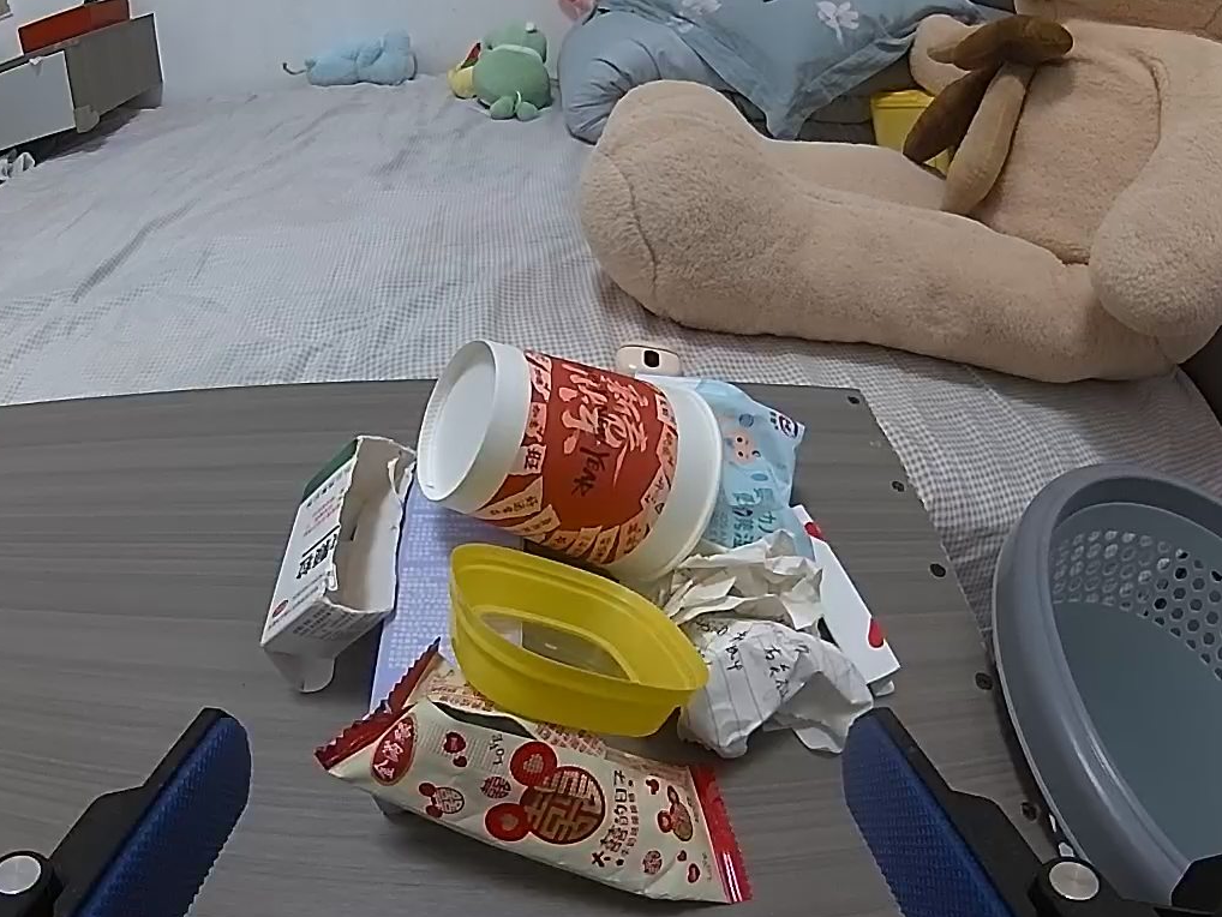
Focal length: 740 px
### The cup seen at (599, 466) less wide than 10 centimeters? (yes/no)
yes

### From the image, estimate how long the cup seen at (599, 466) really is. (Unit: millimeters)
about 100 millimeters

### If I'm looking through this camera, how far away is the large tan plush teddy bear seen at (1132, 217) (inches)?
about 15.5 inches

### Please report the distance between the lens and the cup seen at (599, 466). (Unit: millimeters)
about 216 millimeters

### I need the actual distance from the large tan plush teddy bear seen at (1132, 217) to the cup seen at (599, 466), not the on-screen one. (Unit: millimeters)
about 516 millimeters

